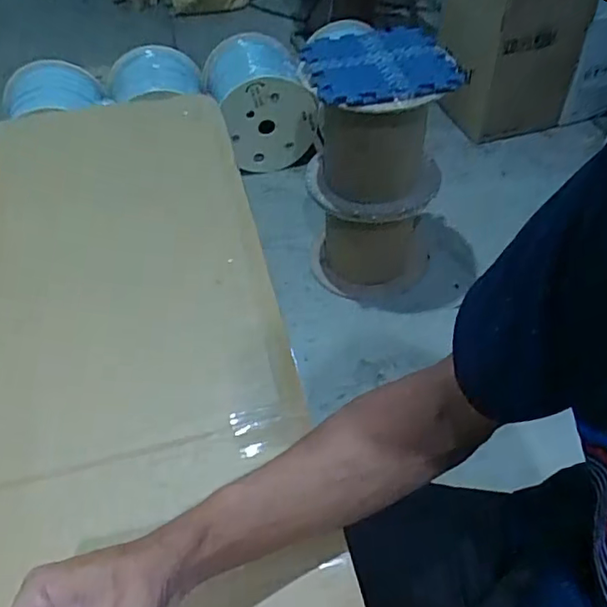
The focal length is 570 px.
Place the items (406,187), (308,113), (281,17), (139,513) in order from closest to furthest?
(139,513) → (406,187) → (308,113) → (281,17)

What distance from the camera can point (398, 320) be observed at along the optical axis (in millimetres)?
1577

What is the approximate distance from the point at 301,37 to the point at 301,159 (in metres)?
0.88

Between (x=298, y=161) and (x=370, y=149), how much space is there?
2.332ft

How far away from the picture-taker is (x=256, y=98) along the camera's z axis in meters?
1.81

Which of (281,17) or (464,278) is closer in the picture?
(464,278)

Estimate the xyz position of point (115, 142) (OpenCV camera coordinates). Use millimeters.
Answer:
(-337, -289, 1019)

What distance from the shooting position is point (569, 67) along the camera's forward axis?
2001 millimetres

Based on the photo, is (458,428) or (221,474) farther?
(221,474)

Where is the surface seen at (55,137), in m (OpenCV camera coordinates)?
(-0.437, -0.293, 1.000)

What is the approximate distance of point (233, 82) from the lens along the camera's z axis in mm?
1755

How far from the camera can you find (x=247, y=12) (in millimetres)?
2547

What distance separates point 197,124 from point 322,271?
0.75 m

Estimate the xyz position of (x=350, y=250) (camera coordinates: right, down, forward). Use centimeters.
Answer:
(13.9, -15.6, 167.0)

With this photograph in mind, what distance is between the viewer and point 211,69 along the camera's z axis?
72.74 inches

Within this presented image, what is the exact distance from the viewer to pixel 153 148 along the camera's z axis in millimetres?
1048

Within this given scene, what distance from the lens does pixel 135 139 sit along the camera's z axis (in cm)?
101.7

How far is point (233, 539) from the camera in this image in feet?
1.29

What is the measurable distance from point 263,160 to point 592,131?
118.9 centimetres

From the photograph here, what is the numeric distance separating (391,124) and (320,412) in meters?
0.71

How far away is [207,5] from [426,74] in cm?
166.2

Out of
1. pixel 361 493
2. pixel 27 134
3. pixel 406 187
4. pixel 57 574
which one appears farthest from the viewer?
pixel 406 187

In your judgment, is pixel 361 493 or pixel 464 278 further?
pixel 464 278
